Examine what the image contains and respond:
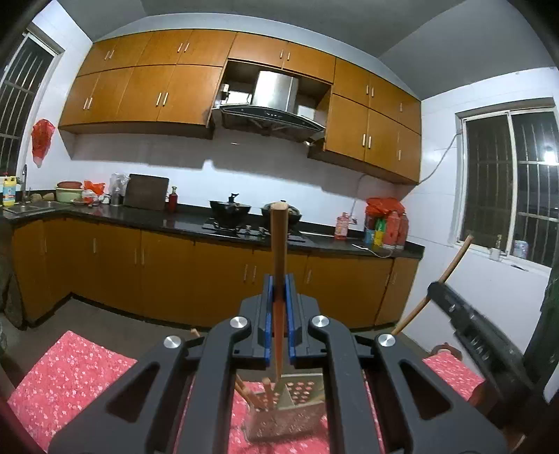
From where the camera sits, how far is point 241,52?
1.273 meters

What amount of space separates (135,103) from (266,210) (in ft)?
4.512

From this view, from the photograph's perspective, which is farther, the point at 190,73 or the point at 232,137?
the point at 232,137

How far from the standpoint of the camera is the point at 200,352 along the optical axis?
66mm

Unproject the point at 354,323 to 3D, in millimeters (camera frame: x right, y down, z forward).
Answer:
(650, 816, 1625)

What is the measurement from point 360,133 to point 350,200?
693mm

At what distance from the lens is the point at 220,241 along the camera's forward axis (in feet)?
4.229

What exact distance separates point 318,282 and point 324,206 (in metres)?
0.797

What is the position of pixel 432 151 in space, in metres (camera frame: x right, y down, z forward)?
(1.510, -0.757, 1.613)

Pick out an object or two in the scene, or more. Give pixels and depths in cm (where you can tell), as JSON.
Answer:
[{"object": "red flowered cloth", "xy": [70, 377]}, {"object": "black bar", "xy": [488, 349]}, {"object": "wooden chopstick", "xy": [278, 244], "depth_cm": 9.6}, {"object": "perforated beige utensil holder", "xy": [297, 415]}]

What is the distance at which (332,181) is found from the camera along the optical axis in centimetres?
197.4

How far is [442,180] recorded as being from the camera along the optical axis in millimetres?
1500

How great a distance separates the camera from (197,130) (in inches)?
57.46

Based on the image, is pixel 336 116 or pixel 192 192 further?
pixel 192 192

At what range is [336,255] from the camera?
4.819ft

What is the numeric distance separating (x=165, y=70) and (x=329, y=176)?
174.7 centimetres

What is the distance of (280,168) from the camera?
6.081 ft
